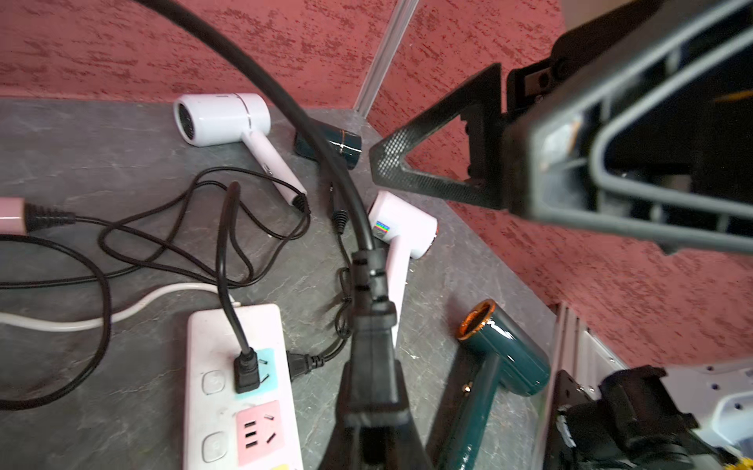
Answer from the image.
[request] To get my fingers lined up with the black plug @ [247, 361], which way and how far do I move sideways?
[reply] 0.097 metres left
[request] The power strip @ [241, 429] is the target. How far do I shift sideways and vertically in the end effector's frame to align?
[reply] 0.102 metres left, 0.131 metres down
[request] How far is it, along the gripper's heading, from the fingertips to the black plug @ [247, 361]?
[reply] 0.077 metres
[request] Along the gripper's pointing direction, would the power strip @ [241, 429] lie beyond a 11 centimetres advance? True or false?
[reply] False
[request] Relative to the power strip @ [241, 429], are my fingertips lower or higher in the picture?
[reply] Higher
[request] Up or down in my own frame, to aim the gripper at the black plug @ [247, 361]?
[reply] Down
